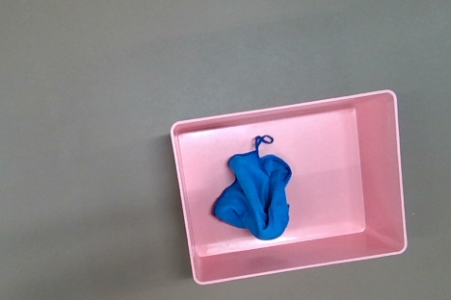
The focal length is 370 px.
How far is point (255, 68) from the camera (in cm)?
60.2
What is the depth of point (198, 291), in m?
0.66
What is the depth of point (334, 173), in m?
0.63
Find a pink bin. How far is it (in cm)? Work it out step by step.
Pixel: (337, 143)
Opposite edges: (182, 204), (400, 171)
Size in the image = sqrt((400 - 182)^2 + (204 - 171)^2) = 220 px
Actual size: about 33.4 cm
Distance from the camera = focal length * actual size / size in the image = 370 * 33.4 / 220 = 56.2 cm
